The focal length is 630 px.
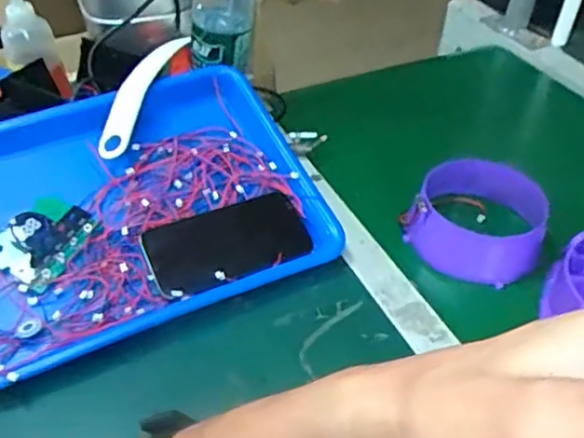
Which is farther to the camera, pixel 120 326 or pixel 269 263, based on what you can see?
pixel 269 263

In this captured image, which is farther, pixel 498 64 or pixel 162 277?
pixel 498 64

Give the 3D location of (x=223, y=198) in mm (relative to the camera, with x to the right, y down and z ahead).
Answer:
(-65, -20, 589)

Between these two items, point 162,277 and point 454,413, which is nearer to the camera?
point 454,413

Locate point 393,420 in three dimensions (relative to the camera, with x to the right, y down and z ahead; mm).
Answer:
(30, 59, 186)

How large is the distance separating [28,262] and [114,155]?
0.413 feet

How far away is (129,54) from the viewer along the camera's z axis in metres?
0.705

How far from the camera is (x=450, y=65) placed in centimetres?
90.8

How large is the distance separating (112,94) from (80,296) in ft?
0.680

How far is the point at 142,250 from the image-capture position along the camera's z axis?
544 millimetres

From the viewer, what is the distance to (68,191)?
0.559m

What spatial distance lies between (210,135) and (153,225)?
119mm

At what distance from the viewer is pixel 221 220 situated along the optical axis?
1.865 feet

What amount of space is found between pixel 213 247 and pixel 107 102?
184 mm

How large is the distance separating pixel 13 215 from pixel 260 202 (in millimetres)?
218

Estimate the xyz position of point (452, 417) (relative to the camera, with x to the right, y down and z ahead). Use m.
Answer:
(0.042, 0.052, 0.167)

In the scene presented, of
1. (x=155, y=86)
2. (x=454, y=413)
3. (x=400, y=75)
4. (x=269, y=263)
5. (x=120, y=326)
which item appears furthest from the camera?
(x=400, y=75)

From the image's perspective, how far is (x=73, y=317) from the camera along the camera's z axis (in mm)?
502

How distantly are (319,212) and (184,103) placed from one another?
195 millimetres

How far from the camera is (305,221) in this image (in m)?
0.574

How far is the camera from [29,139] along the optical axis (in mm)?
576

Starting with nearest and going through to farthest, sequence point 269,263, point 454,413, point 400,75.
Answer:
point 454,413
point 269,263
point 400,75

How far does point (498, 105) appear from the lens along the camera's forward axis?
3.160ft
